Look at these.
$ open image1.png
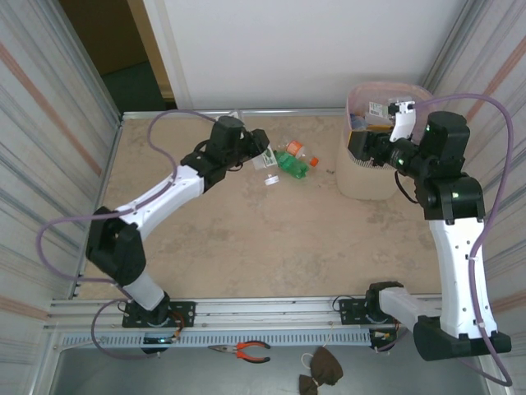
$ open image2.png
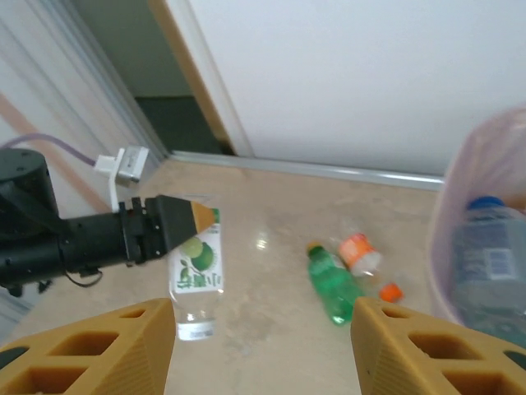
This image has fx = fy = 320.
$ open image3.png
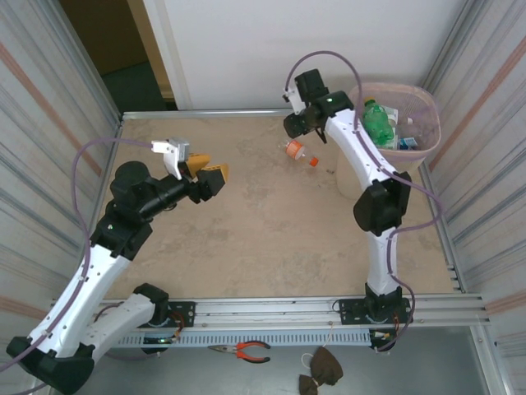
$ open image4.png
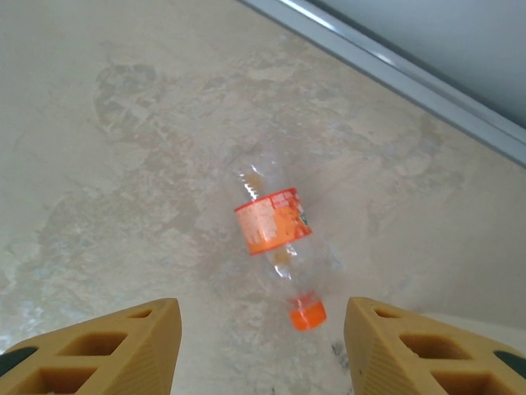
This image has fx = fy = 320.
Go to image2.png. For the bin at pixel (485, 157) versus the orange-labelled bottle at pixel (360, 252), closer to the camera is the bin.
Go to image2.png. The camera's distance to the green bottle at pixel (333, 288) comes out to 483 millimetres.
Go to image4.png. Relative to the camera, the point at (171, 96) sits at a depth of 323 millimetres.
